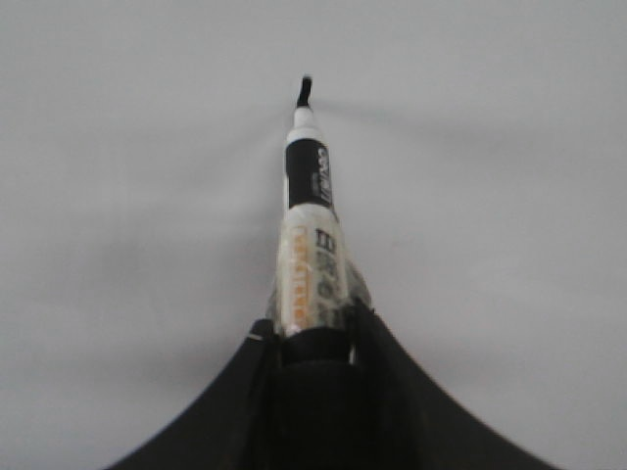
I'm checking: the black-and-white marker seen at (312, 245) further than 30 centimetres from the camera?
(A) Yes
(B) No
(B) No
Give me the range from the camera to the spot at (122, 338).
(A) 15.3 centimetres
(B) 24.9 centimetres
(B) 24.9 centimetres
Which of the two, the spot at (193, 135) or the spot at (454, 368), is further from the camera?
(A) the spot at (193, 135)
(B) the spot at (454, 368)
(B) the spot at (454, 368)
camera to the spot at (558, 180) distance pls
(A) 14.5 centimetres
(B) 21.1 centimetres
(B) 21.1 centimetres
